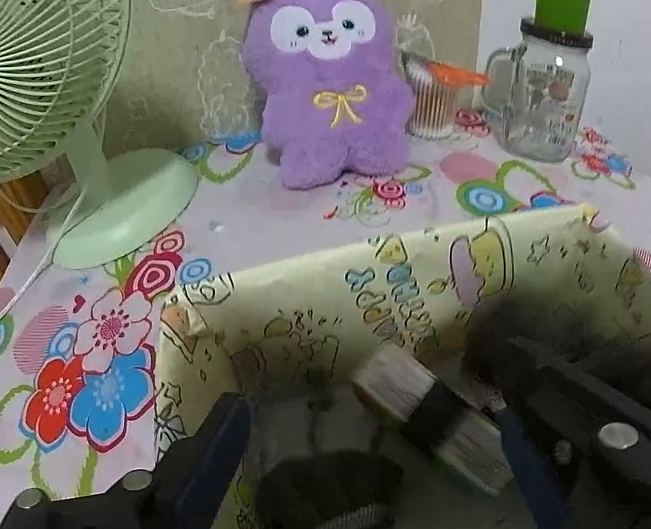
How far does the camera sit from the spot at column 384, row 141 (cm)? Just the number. 33.8
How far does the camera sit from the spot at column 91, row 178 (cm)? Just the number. 32.6
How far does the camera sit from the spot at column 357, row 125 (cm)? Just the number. 32.4
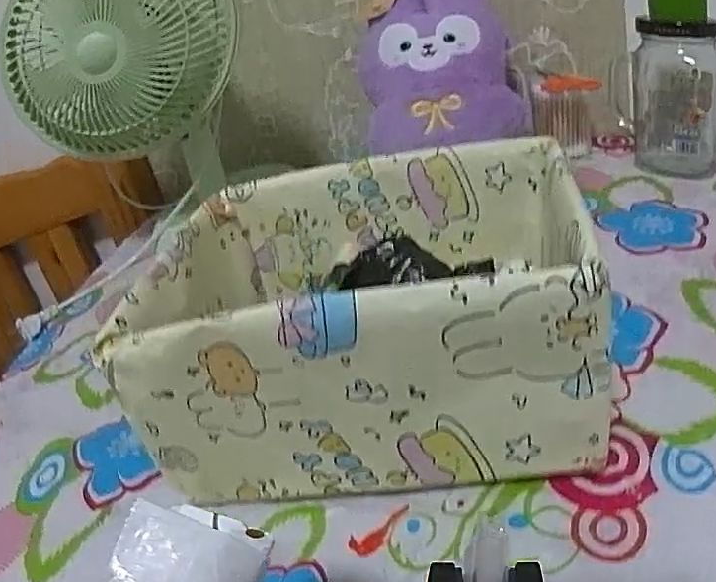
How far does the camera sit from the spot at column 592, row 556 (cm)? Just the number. 19.4
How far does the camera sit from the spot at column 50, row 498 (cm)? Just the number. 31.2
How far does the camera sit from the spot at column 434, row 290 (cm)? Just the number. 19.1
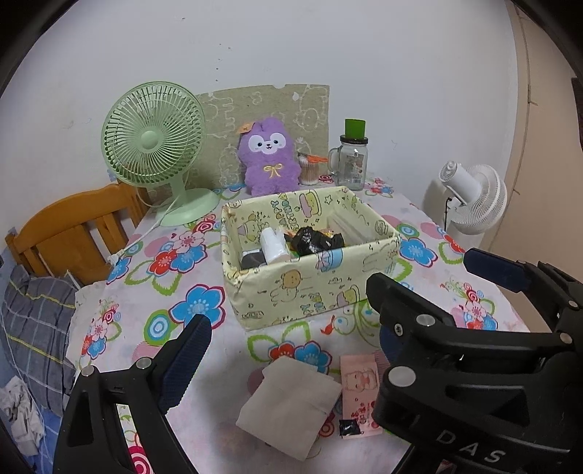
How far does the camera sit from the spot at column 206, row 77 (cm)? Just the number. 40.5
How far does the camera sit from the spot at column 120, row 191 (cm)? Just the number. 48.4
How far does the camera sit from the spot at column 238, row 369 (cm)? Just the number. 21.9
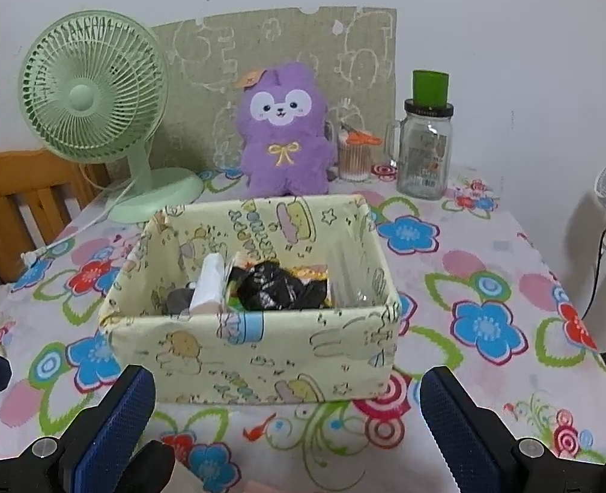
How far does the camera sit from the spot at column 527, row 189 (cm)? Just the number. 65.0
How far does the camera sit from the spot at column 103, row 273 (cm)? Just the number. 41.7
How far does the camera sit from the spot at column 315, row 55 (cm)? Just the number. 55.0
